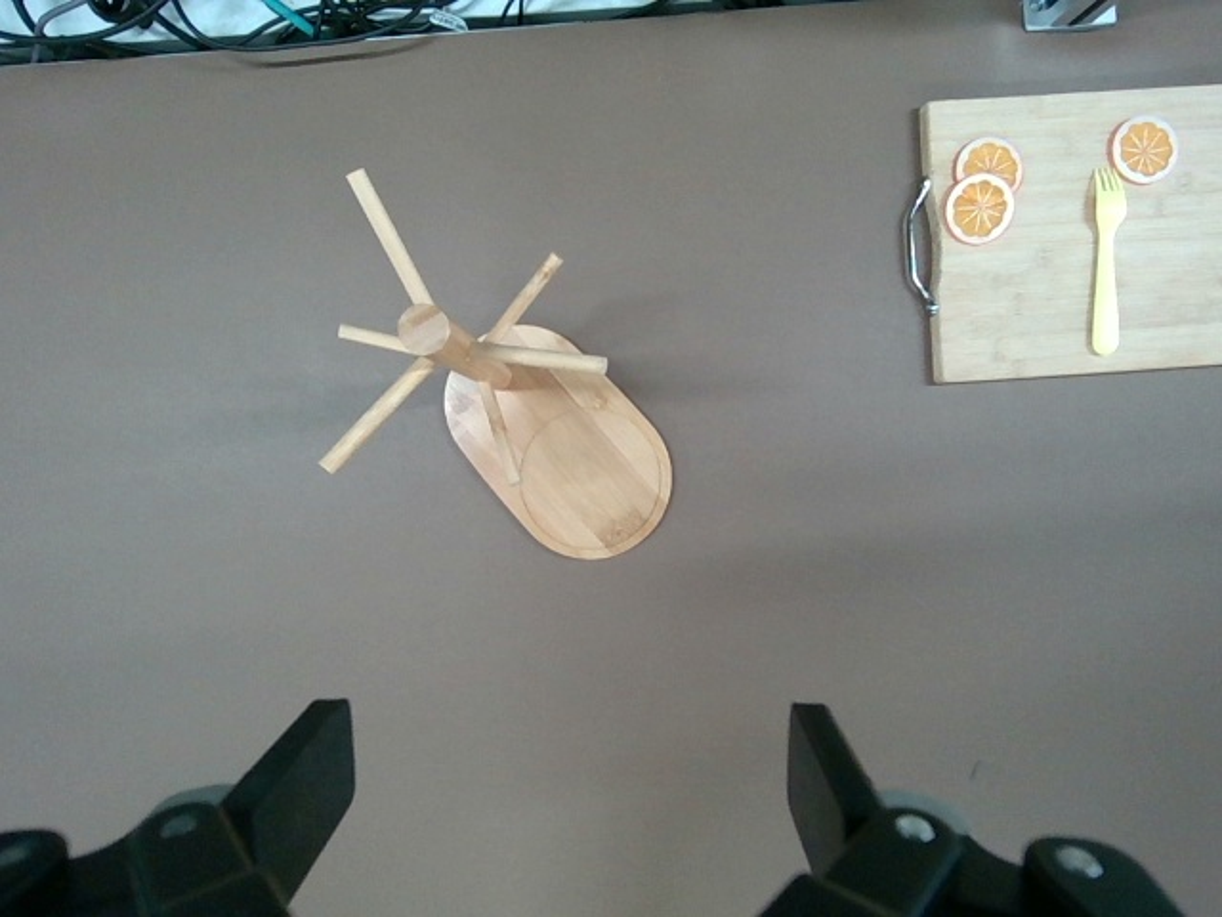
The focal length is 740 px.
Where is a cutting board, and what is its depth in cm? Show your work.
Position in the image: (1012, 319)
Endpoints: (1069, 93), (1084, 374)
Size in the image = √((1084 − 1069)² + (374 − 93)²) = 281 px
Real size ≈ 24.0 cm
Distance from the camera = focal length × real size ÷ size in the image = 740 × 24.0 ÷ 281 = 63.2 cm
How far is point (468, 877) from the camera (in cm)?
64.9
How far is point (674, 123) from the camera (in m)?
0.629
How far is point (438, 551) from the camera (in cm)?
63.5
